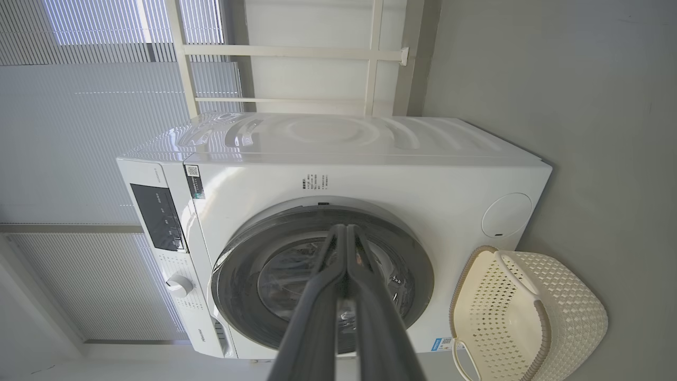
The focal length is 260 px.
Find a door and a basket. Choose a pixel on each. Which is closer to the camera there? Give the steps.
Door: pixel (407, 259), depth ≈ 48.7 cm
Basket: pixel (576, 312), depth ≈ 35.3 cm
Comparison: 35.3 < 48.7
Closer: basket
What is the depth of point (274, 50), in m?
1.080
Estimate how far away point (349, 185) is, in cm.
45.4
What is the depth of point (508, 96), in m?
0.630
